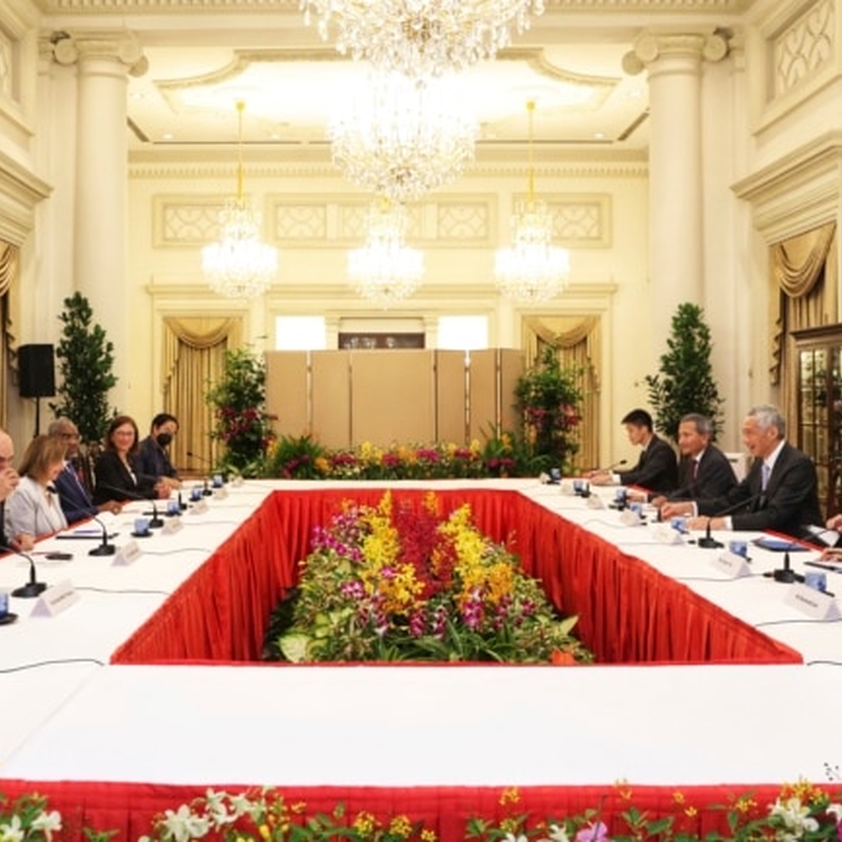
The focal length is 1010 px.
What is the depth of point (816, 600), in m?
2.798
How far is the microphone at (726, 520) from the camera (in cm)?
412.5
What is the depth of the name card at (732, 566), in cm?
350.9
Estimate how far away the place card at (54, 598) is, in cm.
285.9
